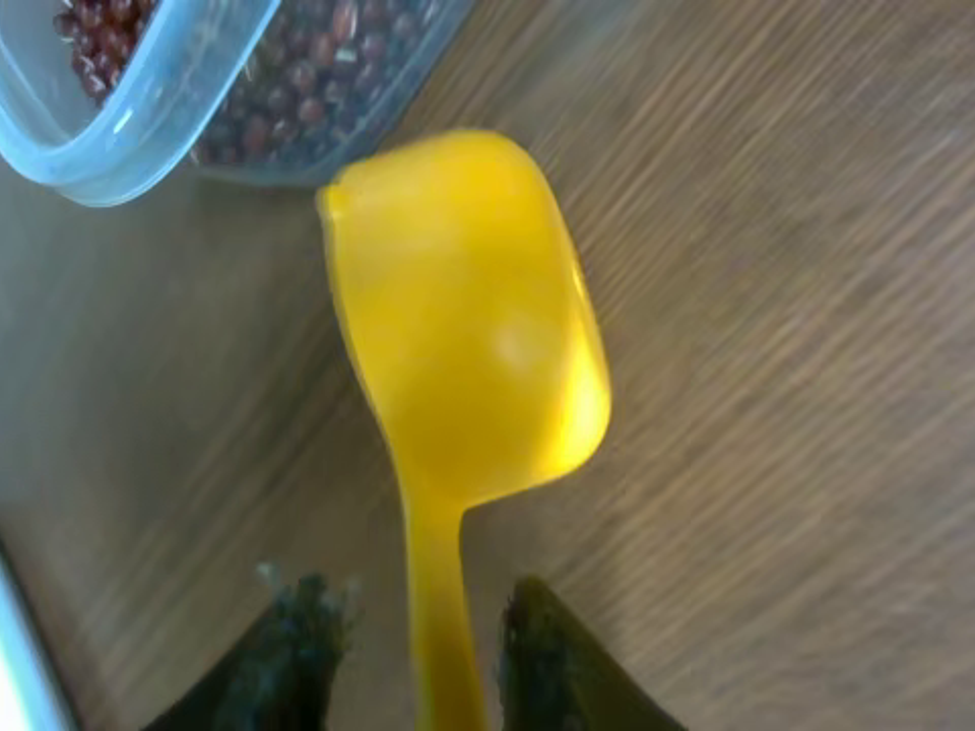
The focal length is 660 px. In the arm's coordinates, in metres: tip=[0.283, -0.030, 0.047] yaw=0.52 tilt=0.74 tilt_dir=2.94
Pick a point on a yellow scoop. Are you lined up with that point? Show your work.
Yellow scoop: at (464, 311)
Going straight down, the gripper lands at: (576, 535)
Error right in the picture ≈ -0.002 m
Error up in the picture ≈ 0.044 m
Picture right, in the arm's axes = (cos(yaw), sin(yaw)) = (cos(0.52), sin(0.52)) = (0.868, 0.497)
Picture up, in the arm's axes = (-sin(yaw), cos(yaw)) = (-0.497, 0.868)
Move = error right * picture right + error up * picture up = -0.002 * (0.868, 0.497) + 0.044 * (-0.497, 0.868) = (-0.024, 0.037) m
Target = tip + move = (0.283, -0.030) + (-0.024, 0.037) = (0.259, 0.007) m
Length of the move = sqrt((-0.024)^2 + 0.037^2) = 0.044 m
Lined up (within 0.02 m)? 0.044 >= 0.02, so no
